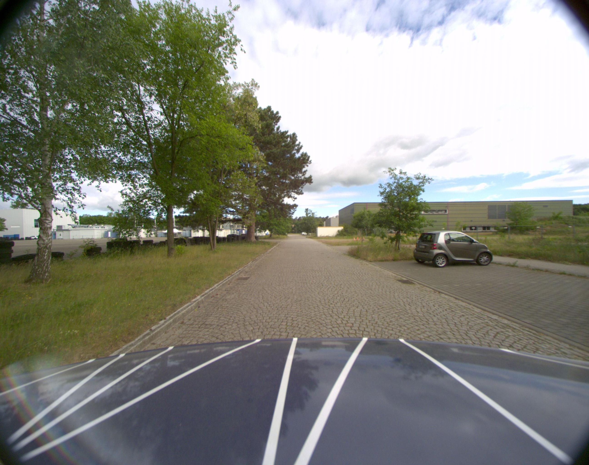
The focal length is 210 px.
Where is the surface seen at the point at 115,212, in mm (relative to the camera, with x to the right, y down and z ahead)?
(-10089, -1259, 11600)

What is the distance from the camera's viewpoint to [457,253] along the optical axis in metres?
8.72

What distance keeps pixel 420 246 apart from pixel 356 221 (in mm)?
43218

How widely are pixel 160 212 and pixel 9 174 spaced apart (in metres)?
5.72

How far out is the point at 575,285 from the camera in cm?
610

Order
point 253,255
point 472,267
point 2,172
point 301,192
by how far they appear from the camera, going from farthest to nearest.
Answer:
point 301,192, point 253,255, point 472,267, point 2,172

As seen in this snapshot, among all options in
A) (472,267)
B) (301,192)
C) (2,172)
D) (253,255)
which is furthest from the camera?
(301,192)

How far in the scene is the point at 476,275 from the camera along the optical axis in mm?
7792

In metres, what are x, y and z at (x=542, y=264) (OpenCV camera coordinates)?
(10.98, 1.32, 9.20)

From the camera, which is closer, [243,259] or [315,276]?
[315,276]

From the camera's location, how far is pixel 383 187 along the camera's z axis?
43.5 feet

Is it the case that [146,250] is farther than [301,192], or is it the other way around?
[301,192]

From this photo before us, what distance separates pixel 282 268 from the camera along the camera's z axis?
31.6ft

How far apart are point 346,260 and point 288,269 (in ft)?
15.1

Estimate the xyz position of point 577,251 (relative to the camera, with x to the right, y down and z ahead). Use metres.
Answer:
(12.66, 0.73, 9.30)

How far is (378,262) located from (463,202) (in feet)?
235

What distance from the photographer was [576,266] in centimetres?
831

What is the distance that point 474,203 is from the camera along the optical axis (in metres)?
63.9

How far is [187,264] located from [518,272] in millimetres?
13238

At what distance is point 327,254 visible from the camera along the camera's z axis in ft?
50.7

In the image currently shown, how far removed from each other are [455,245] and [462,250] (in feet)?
4.04

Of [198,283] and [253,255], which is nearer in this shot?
[198,283]

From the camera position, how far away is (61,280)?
582 cm
